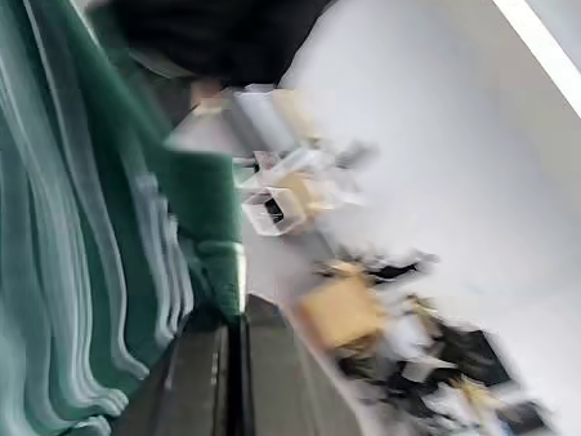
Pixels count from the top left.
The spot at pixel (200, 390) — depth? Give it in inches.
2.4 in

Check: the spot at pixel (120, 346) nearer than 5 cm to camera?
No

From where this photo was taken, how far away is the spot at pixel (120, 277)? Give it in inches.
4.1 in

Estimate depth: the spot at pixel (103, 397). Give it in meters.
0.110 m

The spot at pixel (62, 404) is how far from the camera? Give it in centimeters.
11.3 cm

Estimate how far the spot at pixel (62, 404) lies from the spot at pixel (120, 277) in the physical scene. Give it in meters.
0.050 m

